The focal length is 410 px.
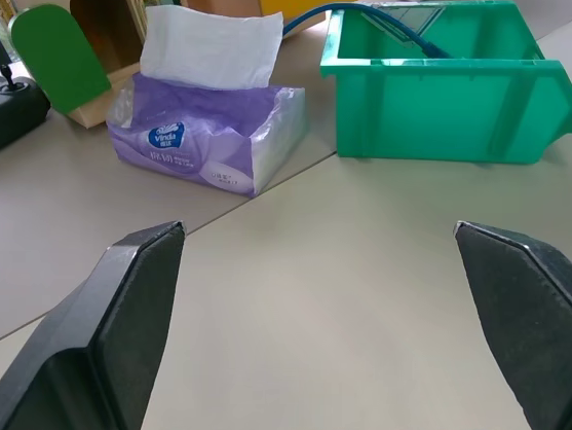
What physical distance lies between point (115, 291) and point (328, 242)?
18.7 cm

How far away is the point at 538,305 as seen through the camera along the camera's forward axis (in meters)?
0.072

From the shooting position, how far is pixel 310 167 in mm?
296

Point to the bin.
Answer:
(444, 95)

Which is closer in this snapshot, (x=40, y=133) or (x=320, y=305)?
(x=320, y=305)

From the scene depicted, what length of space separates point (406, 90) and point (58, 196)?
0.253m

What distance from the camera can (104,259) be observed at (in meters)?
0.076

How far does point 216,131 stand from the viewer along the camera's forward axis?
26.1 centimetres

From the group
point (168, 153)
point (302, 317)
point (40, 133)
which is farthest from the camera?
point (40, 133)

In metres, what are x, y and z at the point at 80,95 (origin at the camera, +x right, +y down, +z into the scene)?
(-0.158, -0.093, 0.311)

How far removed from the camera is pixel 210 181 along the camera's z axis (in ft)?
0.902

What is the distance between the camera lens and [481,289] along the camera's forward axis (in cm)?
9.3

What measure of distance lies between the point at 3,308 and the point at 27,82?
21.9 centimetres

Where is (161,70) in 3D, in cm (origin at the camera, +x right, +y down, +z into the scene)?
(-8.8, -10.3, 28.7)

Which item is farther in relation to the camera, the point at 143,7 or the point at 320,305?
the point at 143,7

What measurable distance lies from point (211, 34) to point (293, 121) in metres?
0.079

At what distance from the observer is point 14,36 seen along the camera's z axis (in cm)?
27.5

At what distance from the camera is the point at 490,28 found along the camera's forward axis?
0.308 metres
